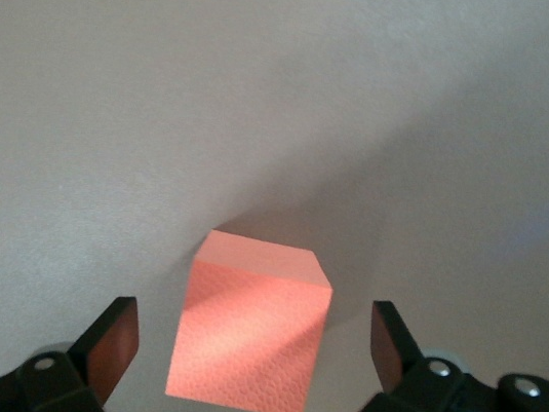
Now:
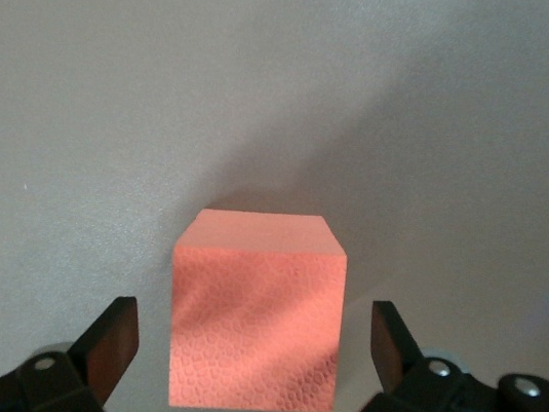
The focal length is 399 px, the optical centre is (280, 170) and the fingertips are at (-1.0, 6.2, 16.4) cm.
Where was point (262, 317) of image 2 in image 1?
[256, 329]
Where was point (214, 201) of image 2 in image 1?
[223, 224]
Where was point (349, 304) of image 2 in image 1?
[328, 330]
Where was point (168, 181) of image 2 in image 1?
[187, 200]
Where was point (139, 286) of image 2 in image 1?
[144, 288]
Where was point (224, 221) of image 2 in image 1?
[231, 243]
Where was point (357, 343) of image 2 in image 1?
[329, 363]
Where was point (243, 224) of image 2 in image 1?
[247, 248]
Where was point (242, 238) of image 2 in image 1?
[247, 261]
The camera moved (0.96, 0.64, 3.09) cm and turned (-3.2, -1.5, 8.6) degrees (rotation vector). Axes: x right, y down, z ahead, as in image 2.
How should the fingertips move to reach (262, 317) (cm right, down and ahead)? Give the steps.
Match in image 1: (256, 329)
Lens distortion: small
With the camera's turn undone = (256, 329) rotated by (3.2, 1.5, -8.6) degrees = (289, 305)
Disparity in x = 289 - 262 = 27 px
Pixels from centre = 289 - 280 = 9 px
Depth = (focal length * move right - pixels from centre * move ahead) / disparity = (399 * 0.96 - 9 * 3.09) / 27 = (383.04 - 27.81) / 27 = 355.23 / 27 = 13.2 cm
Right of the camera = (x - centre x) * depth / focal length = (262 - 280) * 13.2 / 399 = -0.6 cm
Down from the camera = (y - centre y) * depth / focal length = (317 - 170) * 13.2 / 399 = 4.9 cm
From the fingertips = (right, down, depth) - fingertips = (-0.6, 4.9, 13.2) - (-1.0, 6.2, 16.4) = (0.4, -1.3, -3.2) cm
Between the fingers? maybe
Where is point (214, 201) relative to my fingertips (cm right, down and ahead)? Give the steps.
Match in image 1: (223, 224)
Lens distortion: small
With the camera's turn undone = (223, 224) rotated by (3.2, 1.5, -8.6) degrees = (241, 208)
Disparity in x = 241 - 214 = 27 px
Pixels from centre = 241 - 280 = -39 px
Depth = (focal length * move right - pixels from centre * move ahead) / disparity = (399 * 0.96 - (-39) * 3.09) / 27 = (383.04 - (-120.51)) / 27 = 503.55 / 27 = 18.7 cm
Right of the camera = (x - centre x) * depth / focal length = (214 - 280) * 18.7 / 399 = -3.1 cm
Down from the camera = (y - centre y) * depth / focal length = (201 - 170) * 18.7 / 399 = 1.5 cm
From the fingertips = (right, down, depth) - fingertips = (-3.1, 1.5, 18.7) - (-1.0, 6.2, 16.4) = (-2.1, -4.7, 2.3) cm
Between the fingers? no
